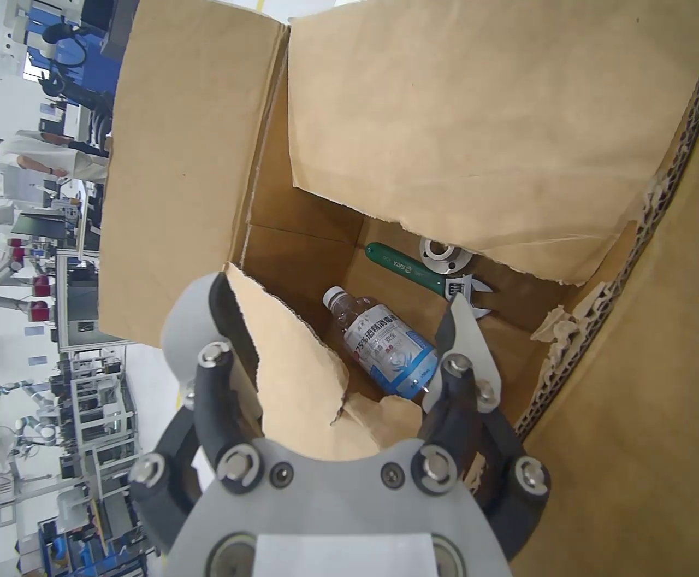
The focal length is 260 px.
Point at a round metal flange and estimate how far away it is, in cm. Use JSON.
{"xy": [443, 259], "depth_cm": 25.9}
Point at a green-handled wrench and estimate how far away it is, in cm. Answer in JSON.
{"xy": [391, 259], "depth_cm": 30.0}
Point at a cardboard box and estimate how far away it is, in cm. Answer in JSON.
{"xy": [549, 165], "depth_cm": 10.5}
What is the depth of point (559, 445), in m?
0.100
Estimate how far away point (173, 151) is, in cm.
20.9
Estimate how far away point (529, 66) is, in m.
0.099
